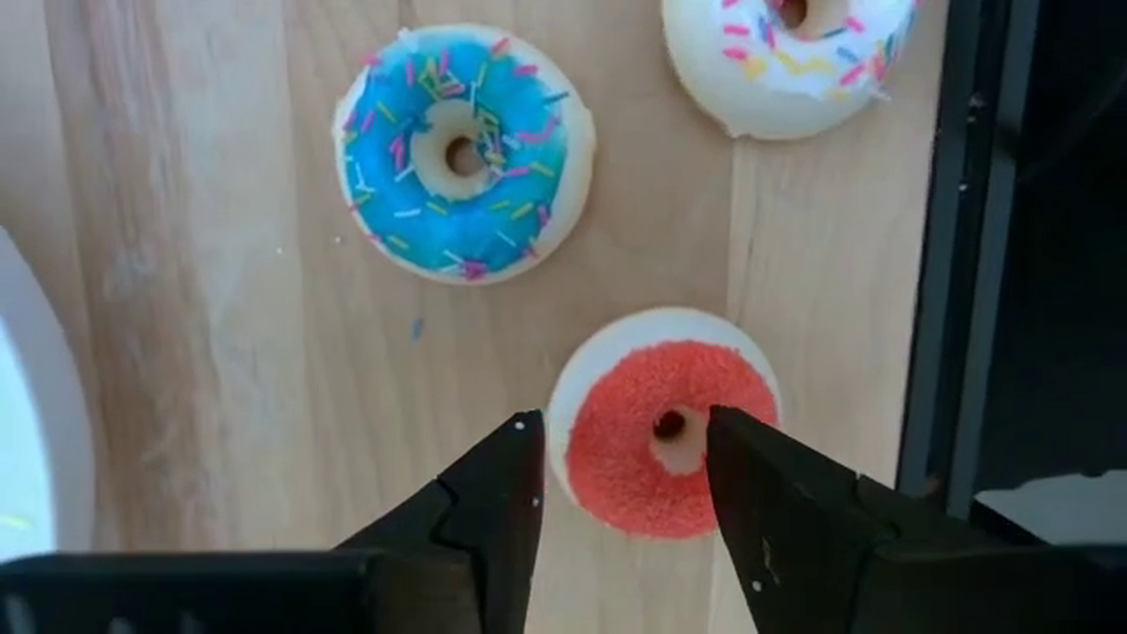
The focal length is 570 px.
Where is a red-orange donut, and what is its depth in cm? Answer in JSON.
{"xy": [597, 462], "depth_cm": 11.8}
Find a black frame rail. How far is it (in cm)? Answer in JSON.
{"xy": [969, 265], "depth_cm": 13.3}
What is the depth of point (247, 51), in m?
0.12
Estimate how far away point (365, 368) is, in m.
0.13
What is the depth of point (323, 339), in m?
0.13
